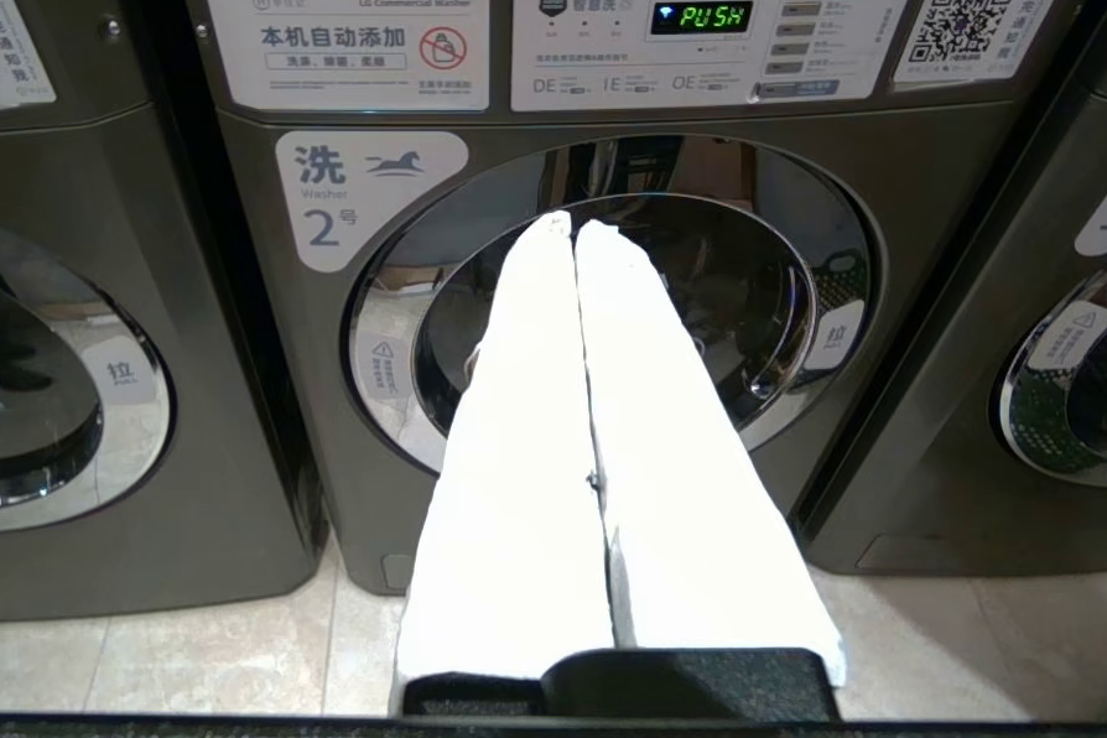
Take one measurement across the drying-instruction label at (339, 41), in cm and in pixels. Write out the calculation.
Real size ≈ 18.8 cm
Opposite edges: (216, 38), (488, 45)
Size in the image = √((488 - 216)² + (45 - 38)²) = 272 px
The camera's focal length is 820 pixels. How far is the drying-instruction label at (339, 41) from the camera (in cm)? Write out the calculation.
Depth = focal length · real size / size in the image = 820 · 18.8 / 272 = 56.7 cm
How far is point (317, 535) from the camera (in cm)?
122.4
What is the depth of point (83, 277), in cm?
71.7
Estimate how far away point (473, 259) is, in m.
0.731
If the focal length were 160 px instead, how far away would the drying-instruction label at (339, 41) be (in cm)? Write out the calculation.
Depth = focal length · real size / size in the image = 160 · 18.8 / 272 = 11.1 cm
